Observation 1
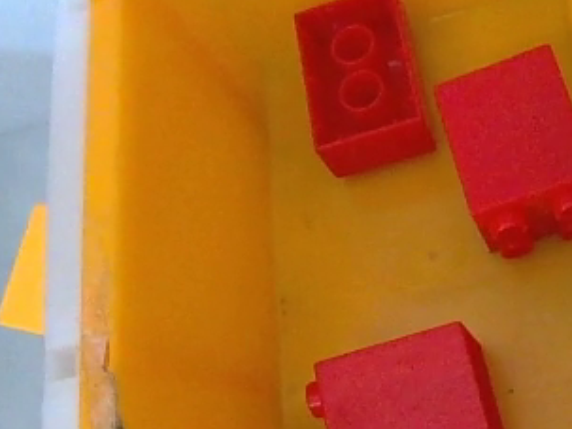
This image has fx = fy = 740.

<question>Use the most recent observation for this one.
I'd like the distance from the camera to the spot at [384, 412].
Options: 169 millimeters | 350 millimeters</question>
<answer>169 millimeters</answer>
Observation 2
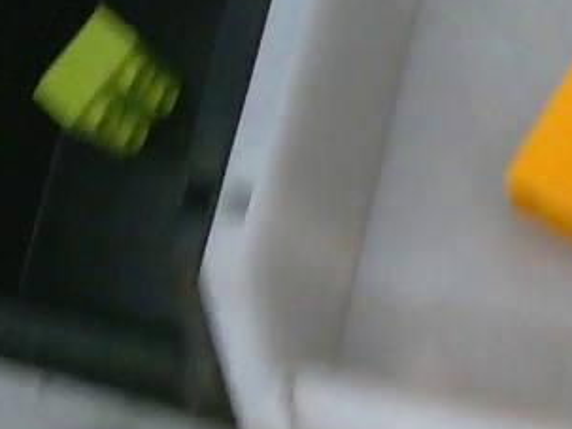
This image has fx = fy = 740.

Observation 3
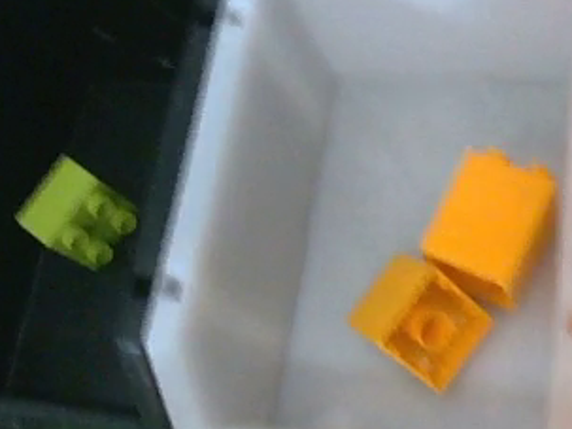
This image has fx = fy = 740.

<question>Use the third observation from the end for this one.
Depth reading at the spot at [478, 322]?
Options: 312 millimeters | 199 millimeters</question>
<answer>199 millimeters</answer>
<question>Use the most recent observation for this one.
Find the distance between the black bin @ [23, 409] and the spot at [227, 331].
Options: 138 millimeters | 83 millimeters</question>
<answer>83 millimeters</answer>
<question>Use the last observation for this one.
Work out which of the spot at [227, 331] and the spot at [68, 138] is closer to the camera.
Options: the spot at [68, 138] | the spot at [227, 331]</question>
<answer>the spot at [227, 331]</answer>
